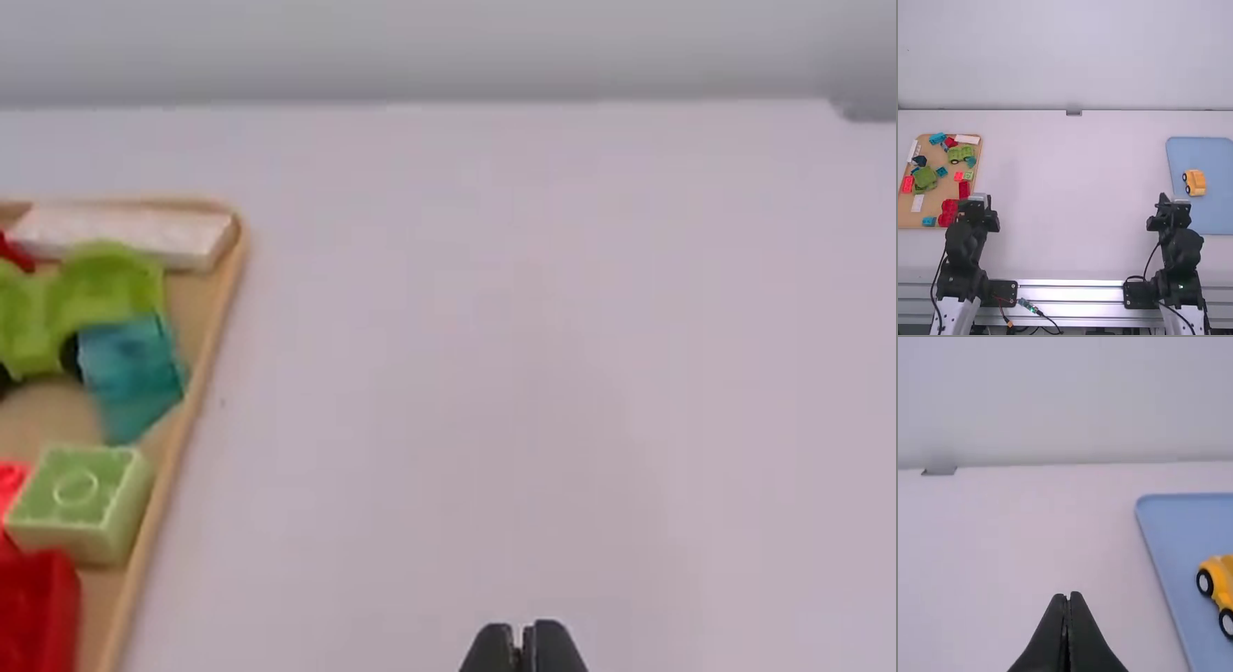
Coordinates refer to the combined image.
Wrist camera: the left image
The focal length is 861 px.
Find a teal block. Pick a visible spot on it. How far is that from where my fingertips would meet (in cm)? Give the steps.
Where the fingertips would meet: pixel (515, 671), depth ≈ 9.5 cm
Teal block: pixel (130, 373), depth ≈ 31.0 cm
Ahead = object depth − fingertip depth = 31.0 − 9.5 = 21.5 cm
Right of the fingertips ≈ -13.8 cm
Down from the fingertips ≈ -2.9 cm
Distance = √(ahead² + right² + down²) = √(21.5² + (-13.8)² + (-2.9)²) = 25.7 cm
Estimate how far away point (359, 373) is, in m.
0.344
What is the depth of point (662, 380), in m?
0.342
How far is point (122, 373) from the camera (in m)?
0.308
